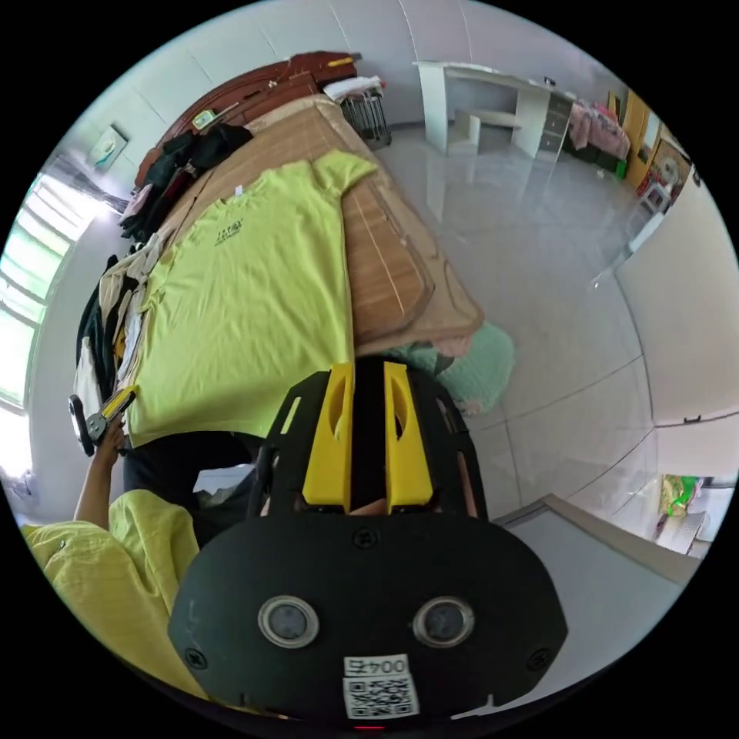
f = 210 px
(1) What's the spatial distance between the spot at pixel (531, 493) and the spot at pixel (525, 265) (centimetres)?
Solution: 115.8 cm
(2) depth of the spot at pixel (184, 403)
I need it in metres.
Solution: 0.326 m
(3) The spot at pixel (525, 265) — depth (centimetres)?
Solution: 88.6 cm
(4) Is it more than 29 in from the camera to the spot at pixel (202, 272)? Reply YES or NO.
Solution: NO
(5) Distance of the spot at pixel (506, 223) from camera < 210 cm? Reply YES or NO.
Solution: YES
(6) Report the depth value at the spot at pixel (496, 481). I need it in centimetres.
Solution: 81.1 cm
